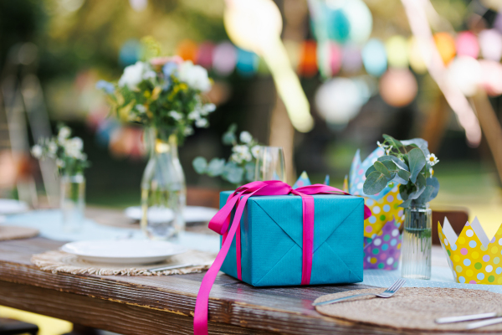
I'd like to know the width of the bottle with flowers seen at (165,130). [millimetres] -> about 240mm
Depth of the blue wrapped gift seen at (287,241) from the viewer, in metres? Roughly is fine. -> about 1.48m
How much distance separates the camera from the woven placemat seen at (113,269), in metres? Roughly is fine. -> about 1.60m
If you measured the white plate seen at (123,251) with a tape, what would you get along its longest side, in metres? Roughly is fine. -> about 0.26m
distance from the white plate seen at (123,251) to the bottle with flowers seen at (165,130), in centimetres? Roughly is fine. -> about 43cm
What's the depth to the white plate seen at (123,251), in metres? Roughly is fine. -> about 1.71m
